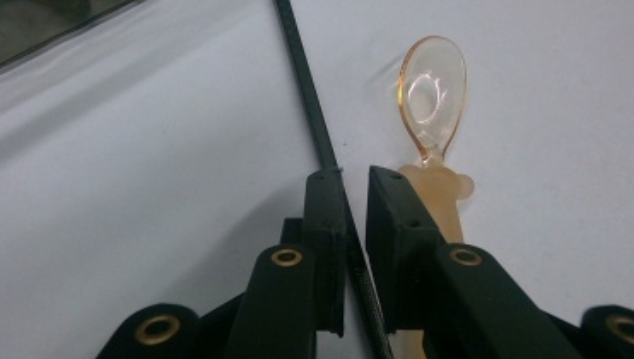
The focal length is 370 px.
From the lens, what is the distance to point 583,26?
173mm

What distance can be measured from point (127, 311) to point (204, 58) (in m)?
0.09

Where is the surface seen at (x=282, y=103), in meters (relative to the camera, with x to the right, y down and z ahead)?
(-0.012, -0.028, 0.136)

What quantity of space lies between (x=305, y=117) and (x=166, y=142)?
0.05 m

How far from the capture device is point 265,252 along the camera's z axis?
0.236 feet

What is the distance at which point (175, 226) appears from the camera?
11.3cm

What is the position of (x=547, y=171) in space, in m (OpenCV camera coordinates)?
(0.087, -0.003, 0.138)

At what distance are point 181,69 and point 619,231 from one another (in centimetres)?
16.9

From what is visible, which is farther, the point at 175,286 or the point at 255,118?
the point at 255,118

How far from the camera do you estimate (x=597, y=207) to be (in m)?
0.14

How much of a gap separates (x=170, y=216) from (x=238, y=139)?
0.03 metres

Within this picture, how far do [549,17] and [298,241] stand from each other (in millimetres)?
172

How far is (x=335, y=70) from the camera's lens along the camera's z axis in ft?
0.47

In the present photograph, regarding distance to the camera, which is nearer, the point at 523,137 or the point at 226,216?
the point at 226,216

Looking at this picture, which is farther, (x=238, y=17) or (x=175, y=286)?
(x=238, y=17)

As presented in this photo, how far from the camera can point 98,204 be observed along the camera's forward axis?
11.3 centimetres

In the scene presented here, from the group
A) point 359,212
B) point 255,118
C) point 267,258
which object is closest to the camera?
point 267,258

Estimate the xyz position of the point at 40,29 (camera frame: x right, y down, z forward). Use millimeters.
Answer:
(-94, -51, 124)

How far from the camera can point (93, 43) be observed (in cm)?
13.5

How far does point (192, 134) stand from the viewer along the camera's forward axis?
0.414 feet

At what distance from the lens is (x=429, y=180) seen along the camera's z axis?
101mm

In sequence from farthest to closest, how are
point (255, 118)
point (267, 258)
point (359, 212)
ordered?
point (255, 118) → point (359, 212) → point (267, 258)

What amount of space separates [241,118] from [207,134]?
1.3 cm
